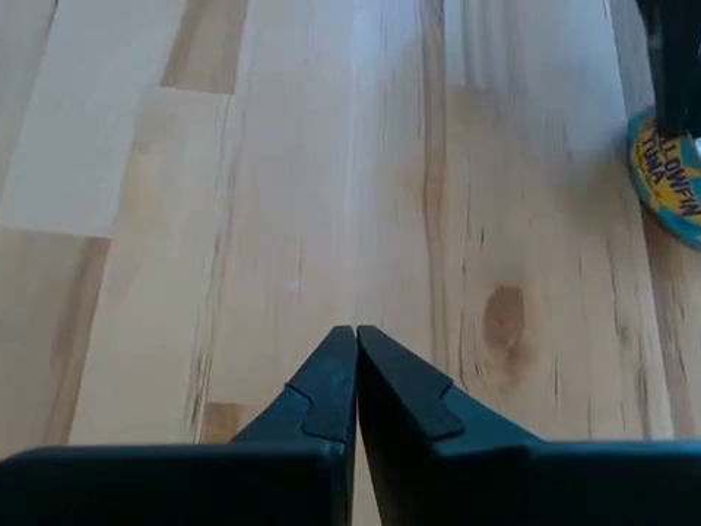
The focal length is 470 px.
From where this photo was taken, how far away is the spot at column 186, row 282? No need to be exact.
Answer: about 17 cm
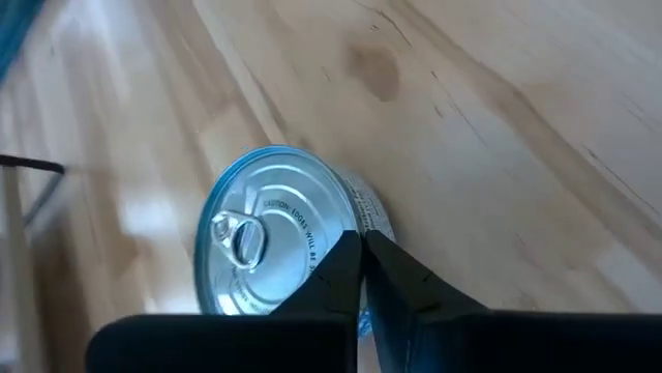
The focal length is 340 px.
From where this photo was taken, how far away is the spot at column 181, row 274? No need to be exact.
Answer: about 20 cm
